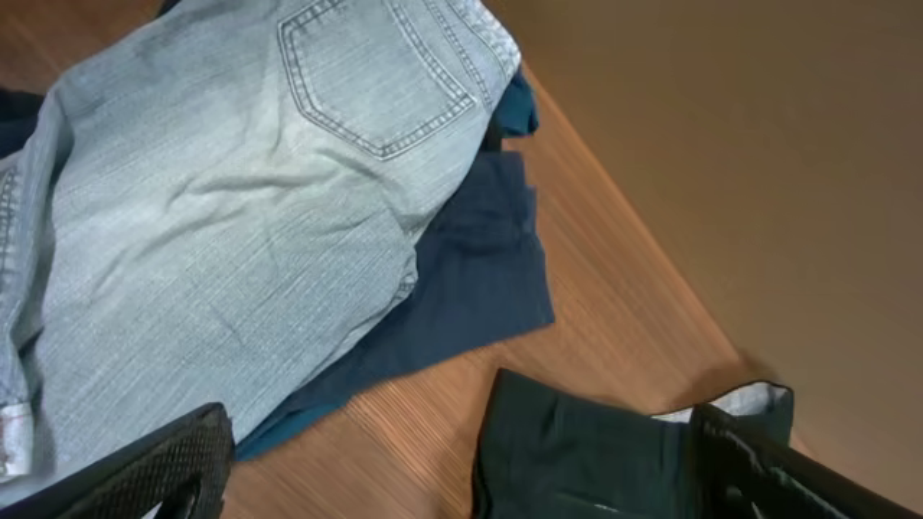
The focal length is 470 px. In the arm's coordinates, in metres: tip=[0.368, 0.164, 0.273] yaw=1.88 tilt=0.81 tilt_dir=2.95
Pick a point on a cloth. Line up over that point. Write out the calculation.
Cloth: pixel (579, 459)
Where the gripper would land: (294, 386)
Offset right in the image ≈ 0.267 m
Offset up in the image ≈ -0.069 m
Image right, in the arm's axes = (cos(yaw), sin(yaw)) = (cos(1.88), sin(1.88)) = (-0.304, 0.953)
Image up, in the arm's axes = (-sin(yaw), cos(yaw)) = (-0.953, -0.304)
Move = offset right × image right + offset up × image up = 0.267 × (-0.304, 0.953) + (-0.069) × (-0.953, -0.304) = (-0.015, 0.275) m
Target = tip + move = (0.368, 0.164) + (-0.015, 0.275) = (0.353, 0.439) m
Distance to move = √((-0.015)² + 0.275²) = 0.275 m
Lined up already (within 0.02 m)? 0.275 ≥ 0.02, so no
